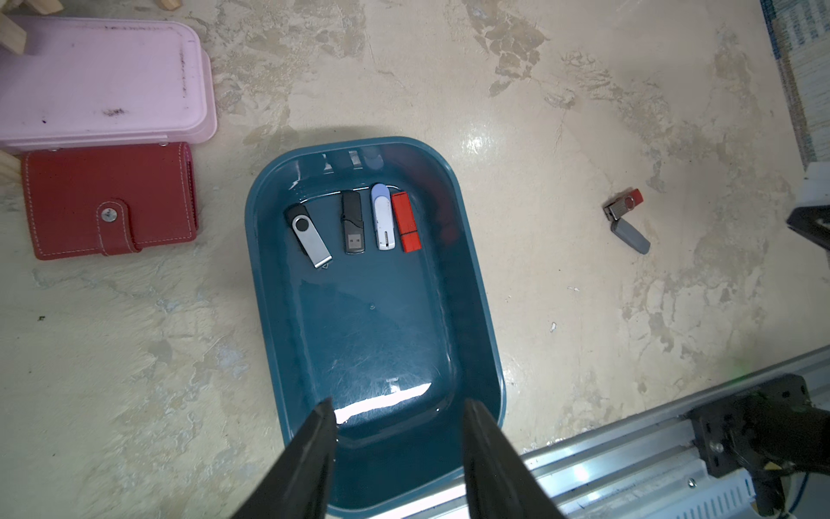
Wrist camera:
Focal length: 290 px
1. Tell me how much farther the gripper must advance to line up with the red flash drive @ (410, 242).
Looks like 7.6 in.
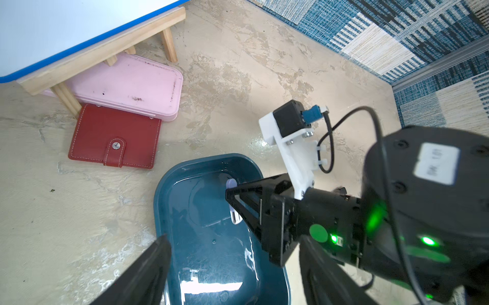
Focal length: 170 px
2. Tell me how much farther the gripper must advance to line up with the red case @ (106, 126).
Looks like 6.7 in.
